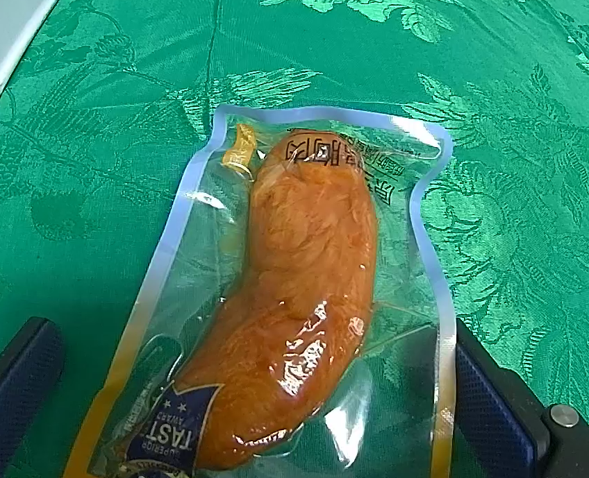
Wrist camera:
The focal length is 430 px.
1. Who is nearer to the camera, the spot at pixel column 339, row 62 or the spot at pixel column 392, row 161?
the spot at pixel column 392, row 161
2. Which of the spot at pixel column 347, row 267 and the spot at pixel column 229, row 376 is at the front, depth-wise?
the spot at pixel column 229, row 376
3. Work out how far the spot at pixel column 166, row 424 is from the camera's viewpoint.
0.078 m
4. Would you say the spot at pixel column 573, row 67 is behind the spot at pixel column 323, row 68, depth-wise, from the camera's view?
yes
